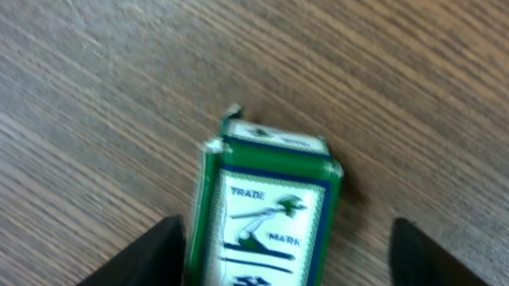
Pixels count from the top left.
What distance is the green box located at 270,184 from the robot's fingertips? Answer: About 0.7 in straight-line.
